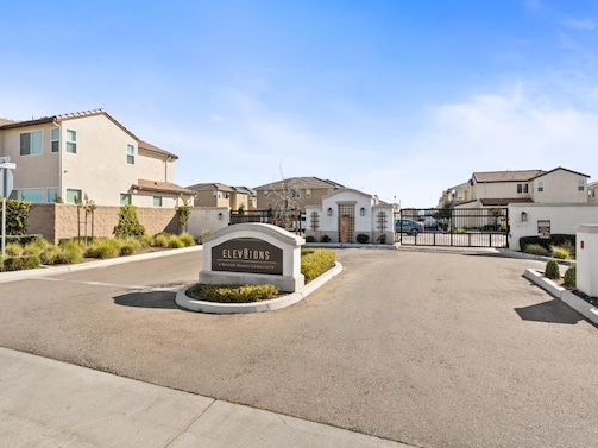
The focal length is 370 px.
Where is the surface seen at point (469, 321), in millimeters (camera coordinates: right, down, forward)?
(3294, 1903, 7261)

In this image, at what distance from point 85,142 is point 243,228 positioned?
681 inches

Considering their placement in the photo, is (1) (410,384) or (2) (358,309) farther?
(2) (358,309)

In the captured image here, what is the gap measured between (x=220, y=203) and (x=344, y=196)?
32677 mm

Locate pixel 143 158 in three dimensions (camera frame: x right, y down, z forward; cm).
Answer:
(-1214, -506, 2847)

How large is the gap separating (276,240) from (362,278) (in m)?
3.95

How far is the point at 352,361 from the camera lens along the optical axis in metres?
5.24

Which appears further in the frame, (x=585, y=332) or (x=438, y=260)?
(x=438, y=260)

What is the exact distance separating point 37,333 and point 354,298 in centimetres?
663

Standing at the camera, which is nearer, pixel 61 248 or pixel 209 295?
pixel 209 295

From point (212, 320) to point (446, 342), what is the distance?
14.1ft

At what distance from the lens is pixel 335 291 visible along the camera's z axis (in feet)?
32.7

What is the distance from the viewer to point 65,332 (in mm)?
6404

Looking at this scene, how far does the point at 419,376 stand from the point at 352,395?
106 cm

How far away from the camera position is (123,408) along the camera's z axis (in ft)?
13.1

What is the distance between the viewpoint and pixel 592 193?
197 ft

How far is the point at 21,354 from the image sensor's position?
17.9ft

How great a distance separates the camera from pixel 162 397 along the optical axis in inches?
166

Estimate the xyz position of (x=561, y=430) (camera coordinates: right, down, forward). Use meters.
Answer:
(2.53, 2.00, 3.62)

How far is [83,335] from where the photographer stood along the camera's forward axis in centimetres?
622

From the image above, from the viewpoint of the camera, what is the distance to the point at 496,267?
47.5 feet

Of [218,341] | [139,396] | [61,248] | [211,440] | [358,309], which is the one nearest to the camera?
[211,440]

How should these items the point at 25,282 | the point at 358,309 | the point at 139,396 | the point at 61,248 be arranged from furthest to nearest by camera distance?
the point at 61,248 > the point at 25,282 > the point at 358,309 > the point at 139,396
